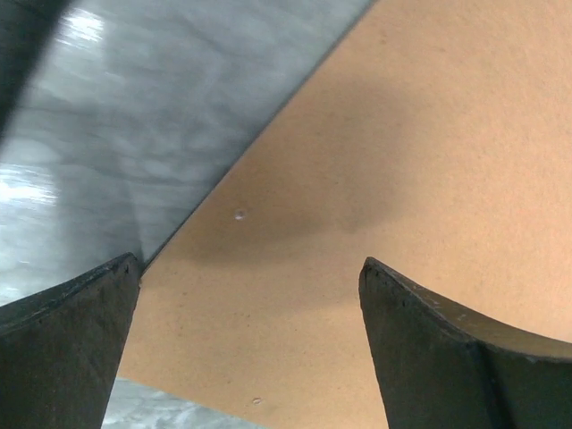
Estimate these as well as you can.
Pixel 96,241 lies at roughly 13.9 cm from the camera.
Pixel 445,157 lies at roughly 16.7 cm from the camera.
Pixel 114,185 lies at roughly 13.1 cm from the camera.
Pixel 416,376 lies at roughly 9.5 cm from the camera.
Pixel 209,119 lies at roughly 13.1 cm from the camera.
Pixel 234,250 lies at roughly 15.7 cm from the camera.
